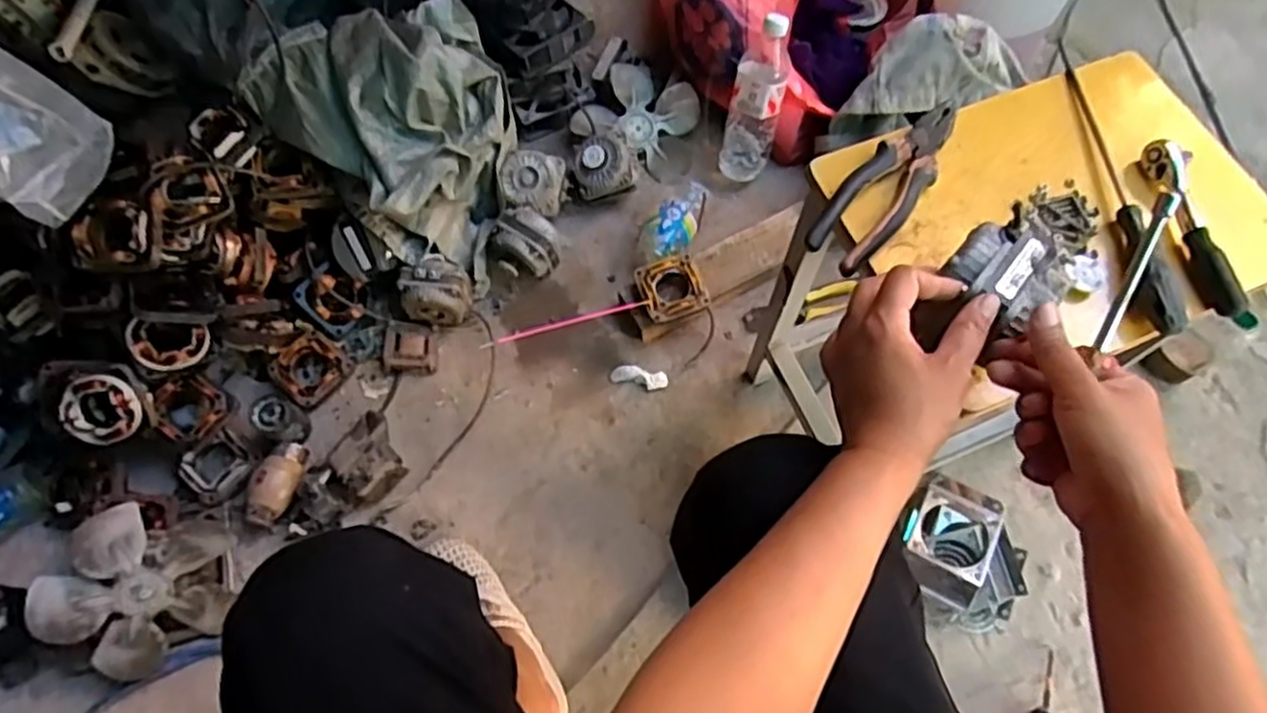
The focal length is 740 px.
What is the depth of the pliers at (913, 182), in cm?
57.4
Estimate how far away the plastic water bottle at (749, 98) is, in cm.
102.1
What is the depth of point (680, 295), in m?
0.945
